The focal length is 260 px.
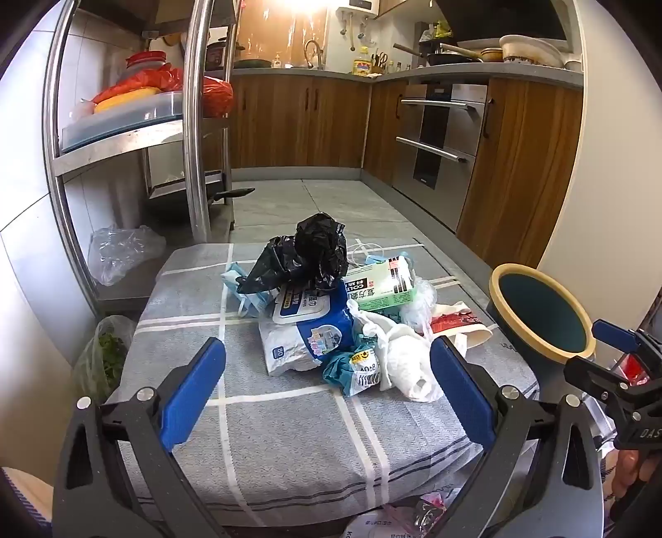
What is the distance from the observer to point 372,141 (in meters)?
1.54

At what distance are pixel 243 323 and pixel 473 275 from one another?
0.84 m

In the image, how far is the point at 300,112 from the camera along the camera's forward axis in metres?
1.43

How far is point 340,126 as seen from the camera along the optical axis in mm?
1548

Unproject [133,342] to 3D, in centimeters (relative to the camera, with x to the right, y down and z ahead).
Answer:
(-24.9, 9.0, 24.6)

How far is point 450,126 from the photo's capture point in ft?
2.68

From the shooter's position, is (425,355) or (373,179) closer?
(425,355)

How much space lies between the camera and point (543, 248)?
52.3cm

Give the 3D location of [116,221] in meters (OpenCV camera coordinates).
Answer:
(-0.689, -0.165, 0.607)

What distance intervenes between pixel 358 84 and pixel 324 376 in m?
1.80

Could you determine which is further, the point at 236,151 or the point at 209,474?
the point at 236,151

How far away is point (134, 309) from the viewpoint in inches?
18.53

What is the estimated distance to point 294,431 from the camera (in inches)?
7.75

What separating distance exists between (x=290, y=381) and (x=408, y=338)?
130 millimetres

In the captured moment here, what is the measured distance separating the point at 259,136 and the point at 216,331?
1.55 metres

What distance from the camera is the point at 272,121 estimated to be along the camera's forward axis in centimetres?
142.2

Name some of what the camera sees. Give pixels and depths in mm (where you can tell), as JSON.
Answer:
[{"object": "green box", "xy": [383, 287], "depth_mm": 306}, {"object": "grey checked cloth", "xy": [290, 434], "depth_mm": 194}, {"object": "oven", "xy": [439, 137], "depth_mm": 905}, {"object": "red-white wrapper", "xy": [454, 322], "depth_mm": 299}, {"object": "steel shelf rack", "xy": [124, 137]}, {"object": "black plastic bag", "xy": [307, 253], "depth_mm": 264}]

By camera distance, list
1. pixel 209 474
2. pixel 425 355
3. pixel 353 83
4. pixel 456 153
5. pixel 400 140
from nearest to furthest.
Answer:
pixel 209 474
pixel 425 355
pixel 456 153
pixel 400 140
pixel 353 83
